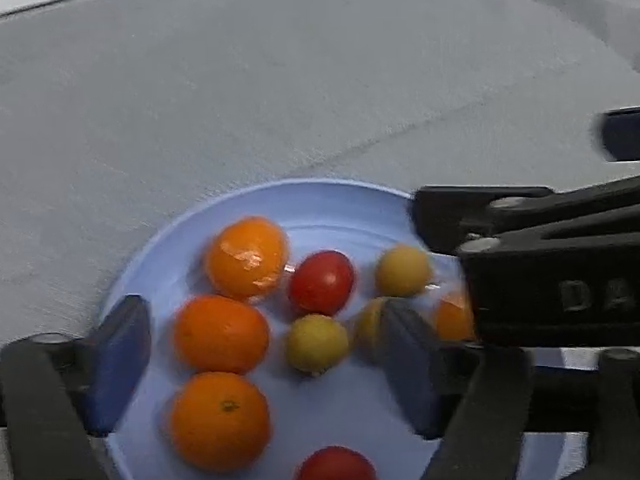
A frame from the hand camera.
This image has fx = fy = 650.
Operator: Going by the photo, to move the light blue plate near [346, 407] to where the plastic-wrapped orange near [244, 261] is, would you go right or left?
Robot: left
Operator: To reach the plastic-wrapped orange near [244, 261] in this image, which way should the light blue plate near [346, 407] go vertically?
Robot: up
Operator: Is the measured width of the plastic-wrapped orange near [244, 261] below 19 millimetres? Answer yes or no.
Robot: no
